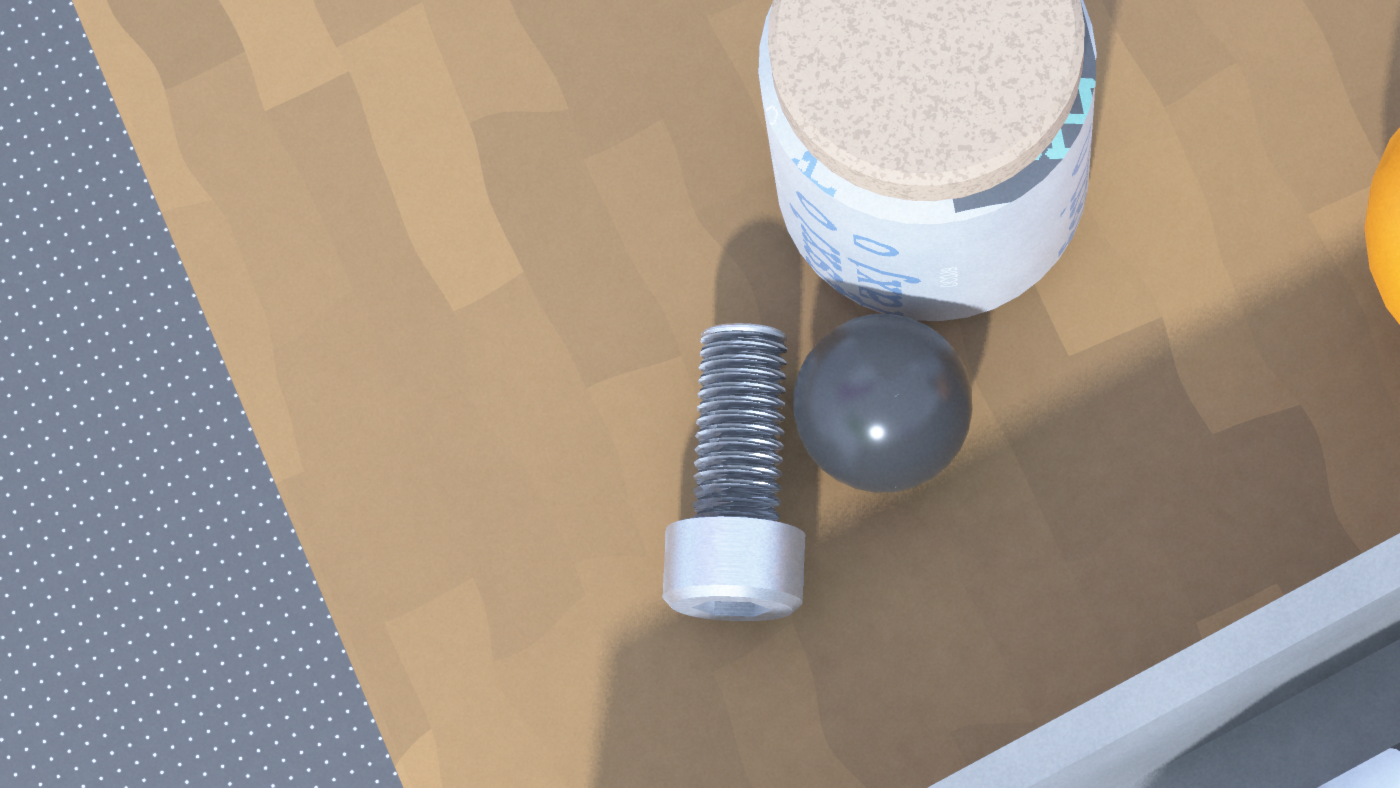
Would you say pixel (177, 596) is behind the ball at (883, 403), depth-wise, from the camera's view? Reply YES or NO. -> YES
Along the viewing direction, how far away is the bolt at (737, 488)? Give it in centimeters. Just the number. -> 96.8
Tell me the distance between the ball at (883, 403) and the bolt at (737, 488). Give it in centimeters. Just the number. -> 3.9
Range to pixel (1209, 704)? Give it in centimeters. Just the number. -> 91.7
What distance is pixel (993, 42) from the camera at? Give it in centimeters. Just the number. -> 90.7
